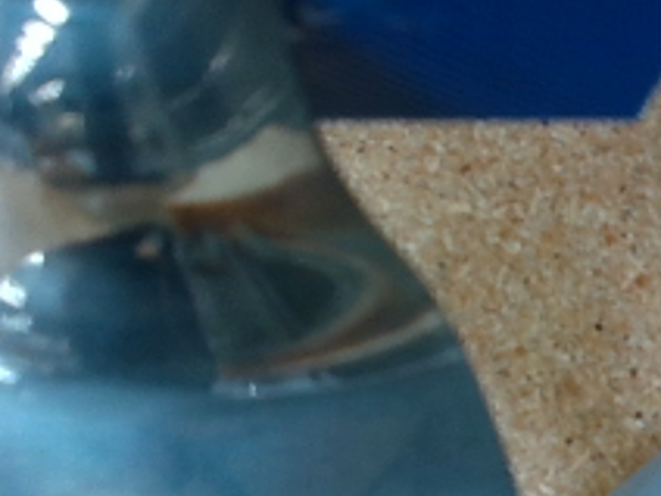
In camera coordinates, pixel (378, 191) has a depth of 14.0 cm.
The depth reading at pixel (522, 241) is 13.4 cm.
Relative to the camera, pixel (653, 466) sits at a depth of 10.9 cm.
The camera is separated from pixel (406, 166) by 13.9 cm.
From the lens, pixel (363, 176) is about 14.0 cm away.
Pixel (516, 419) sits 13.3 cm from the camera.
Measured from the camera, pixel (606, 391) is 13.1 cm away.
